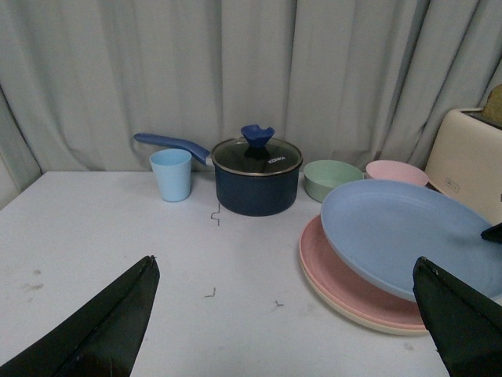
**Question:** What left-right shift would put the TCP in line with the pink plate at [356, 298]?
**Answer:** Right: 0.127 m.

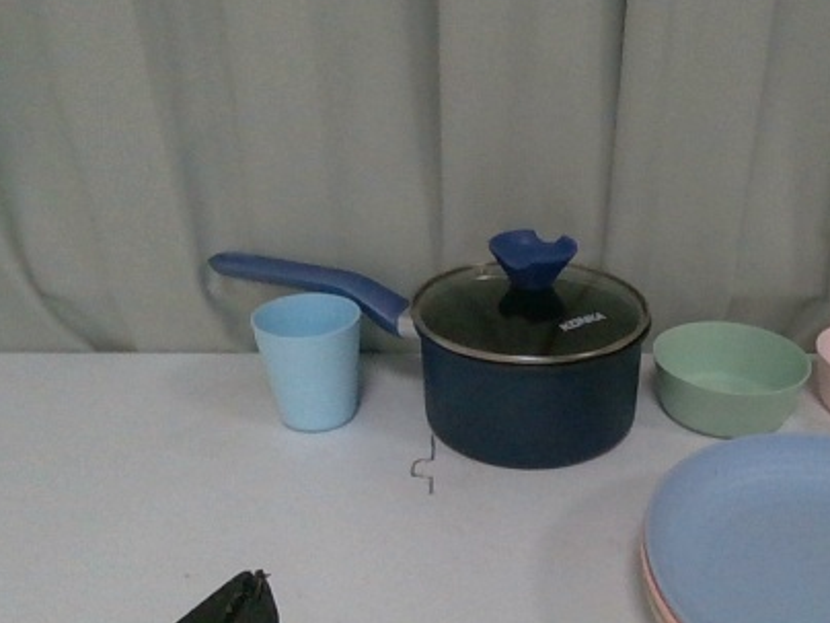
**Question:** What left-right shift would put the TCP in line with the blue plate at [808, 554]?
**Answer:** Right: 0.163 m.

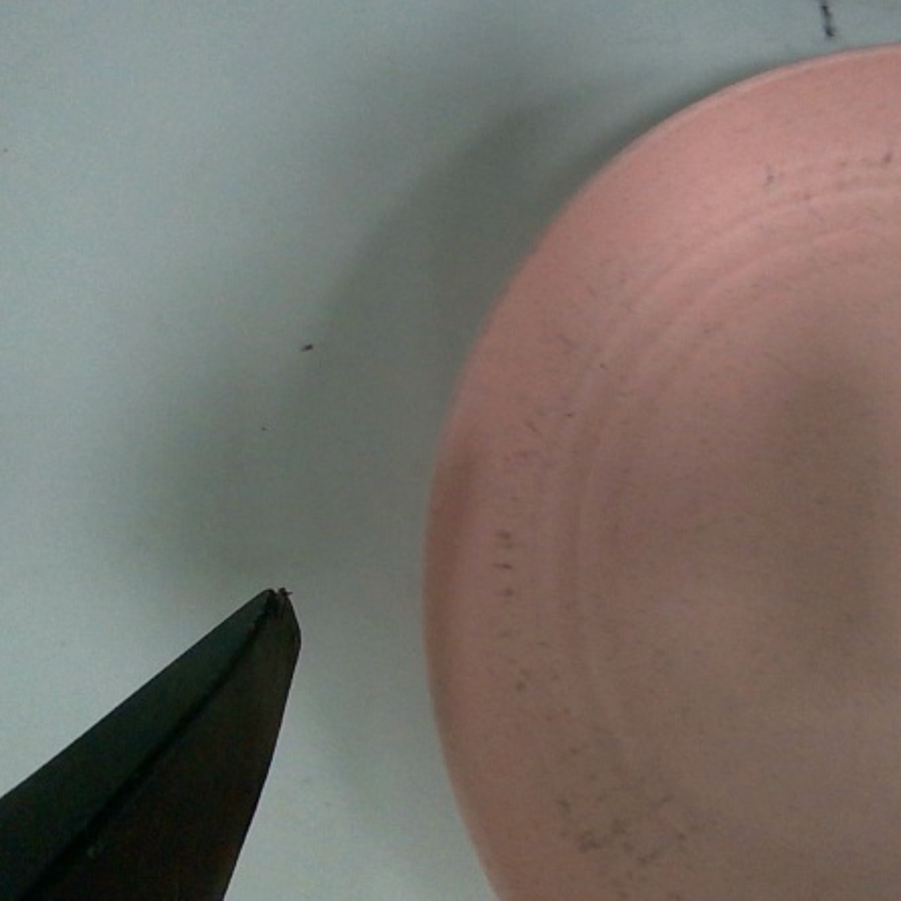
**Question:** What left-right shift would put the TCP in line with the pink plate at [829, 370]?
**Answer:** Right: 0.059 m.

